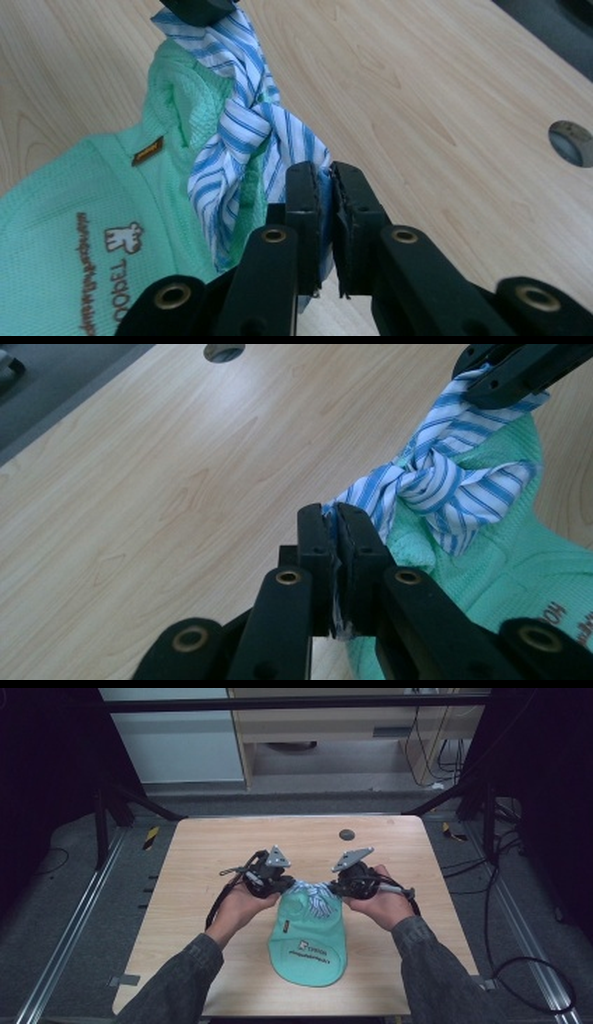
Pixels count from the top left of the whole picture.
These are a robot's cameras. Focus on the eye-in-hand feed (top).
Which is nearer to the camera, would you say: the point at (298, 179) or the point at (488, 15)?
the point at (298, 179)

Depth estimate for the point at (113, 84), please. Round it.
about 25 centimetres

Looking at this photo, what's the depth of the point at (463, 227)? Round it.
about 23 centimetres

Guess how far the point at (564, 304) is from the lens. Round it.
about 5 centimetres

